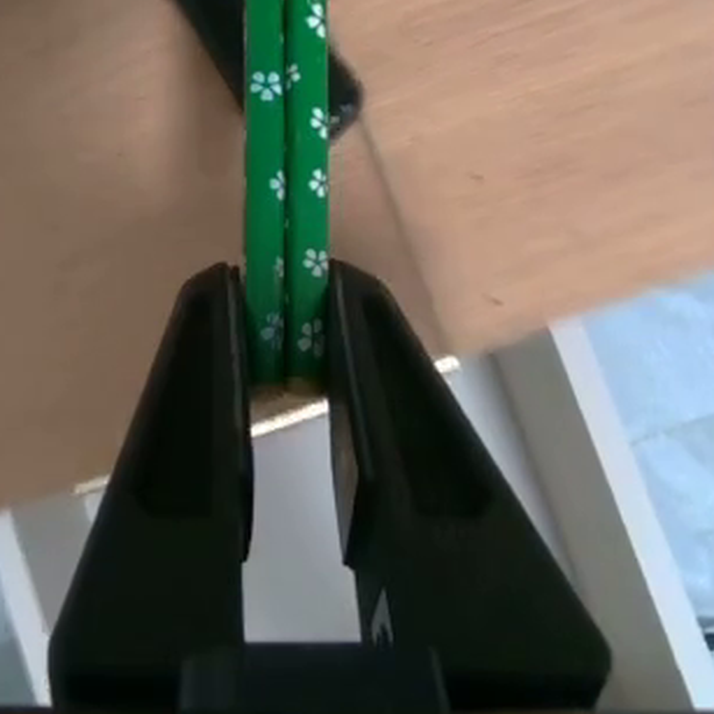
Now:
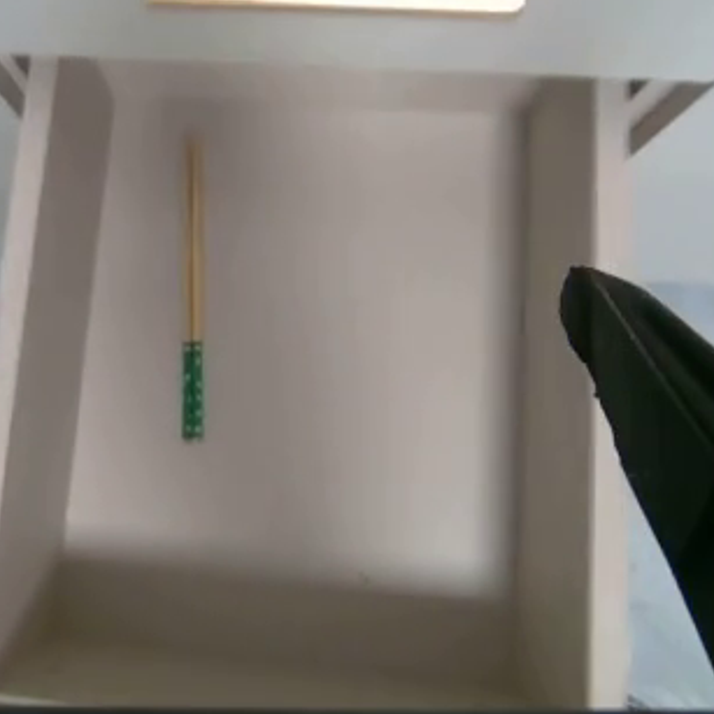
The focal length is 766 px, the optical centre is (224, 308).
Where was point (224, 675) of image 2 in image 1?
out of view
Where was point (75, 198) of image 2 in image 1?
[54, 527]
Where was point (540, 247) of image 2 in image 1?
[513, 374]
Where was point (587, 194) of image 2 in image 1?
[547, 352]
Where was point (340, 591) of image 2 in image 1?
out of view
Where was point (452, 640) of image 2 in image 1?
out of view
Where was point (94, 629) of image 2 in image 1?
out of view
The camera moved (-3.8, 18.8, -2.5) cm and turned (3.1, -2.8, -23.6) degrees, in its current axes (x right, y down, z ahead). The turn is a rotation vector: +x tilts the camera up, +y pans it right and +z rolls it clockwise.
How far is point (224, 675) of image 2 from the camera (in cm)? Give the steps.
Same point in image 1: out of view, so can't triangulate
Depth ≈ 50.9 cm
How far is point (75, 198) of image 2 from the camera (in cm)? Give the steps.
Same point in image 1: (54, 527)
Lens distortion: small
Without the rotation = (54, 527) rotated by (-3.1, 2.8, 23.6) degrees = (8, 489)
Disparity in y = 489 - 198 = 291 px
Pixels from centre = 489 - 308 = 181 px
Depth = (focal length * move down - pixels from centre * move ahead) / disparity = (766 * 18.8 - 181 * (-2.5)) / 291 = (14400.8 - (-452.5)) / 291 = 14853.3 / 291 = 51.0 cm
